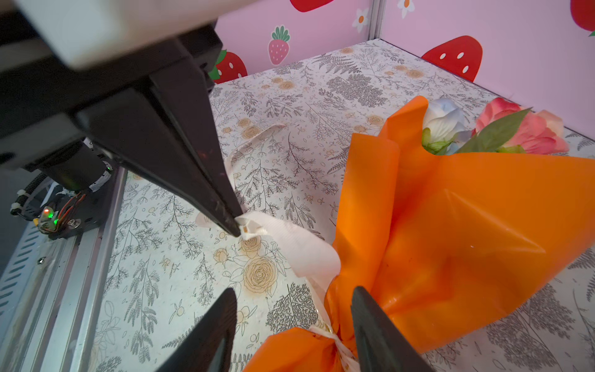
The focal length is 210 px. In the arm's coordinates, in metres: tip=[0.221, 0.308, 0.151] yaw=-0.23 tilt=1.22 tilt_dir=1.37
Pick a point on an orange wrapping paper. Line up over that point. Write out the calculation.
Orange wrapping paper: at (459, 230)
Where the gripper would land: (299, 333)
Offset right in the image: about 0.133 m
Offset up in the image: about 0.060 m
Image right, in the arm's axes = (cos(yaw), sin(yaw)) = (cos(-0.23), sin(-0.23)) = (0.974, -0.228)
Image up, in the arm's axes = (-sin(yaw), cos(yaw)) = (0.228, 0.974)
Move = offset right * image right + offset up * image up = 0.133 * (0.974, -0.228) + 0.060 * (0.228, 0.974) = (0.143, 0.028) m
Target = tip + move = (0.221, 0.308) + (0.143, 0.028) = (0.364, 0.336) m
Length of the move = sqrt(0.143^2 + 0.028^2) = 0.146 m
Already lined up (within 0.02 m)? 0.146 >= 0.02, so no
